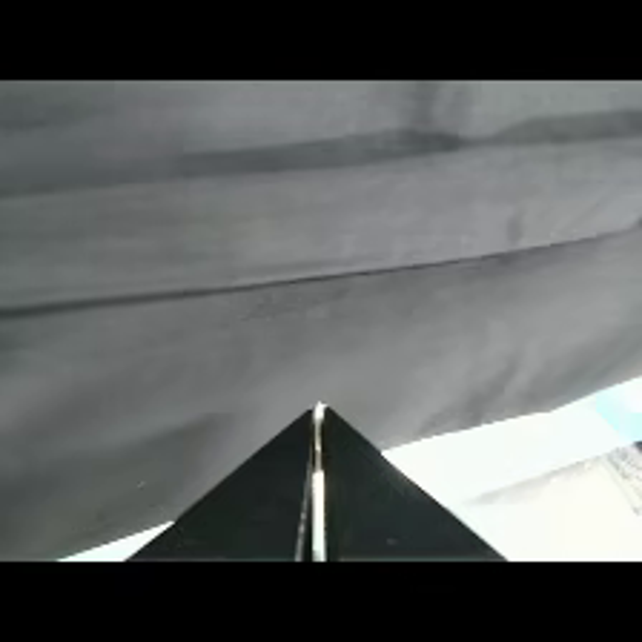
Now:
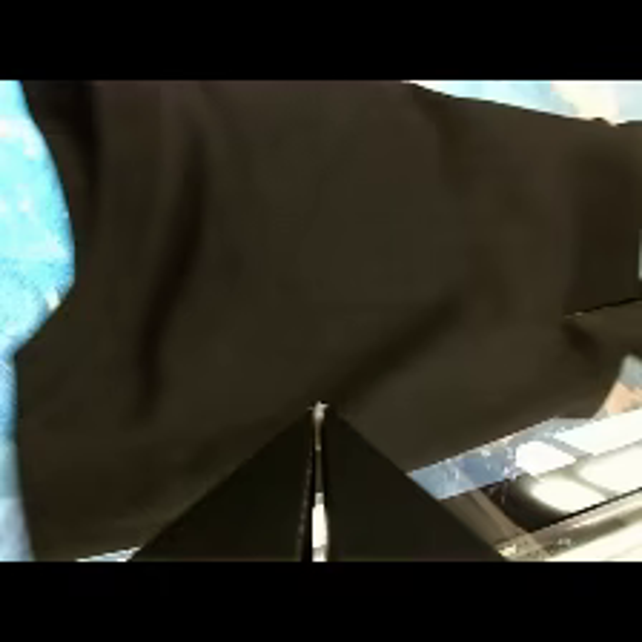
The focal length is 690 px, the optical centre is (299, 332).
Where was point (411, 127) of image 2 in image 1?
out of view
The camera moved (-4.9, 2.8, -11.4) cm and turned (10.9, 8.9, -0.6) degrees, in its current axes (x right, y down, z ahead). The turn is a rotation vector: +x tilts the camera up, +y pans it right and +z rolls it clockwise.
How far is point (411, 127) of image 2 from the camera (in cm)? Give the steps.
In image 1: out of view, so can't triangulate
Depth by eye ≈ 31.5 cm
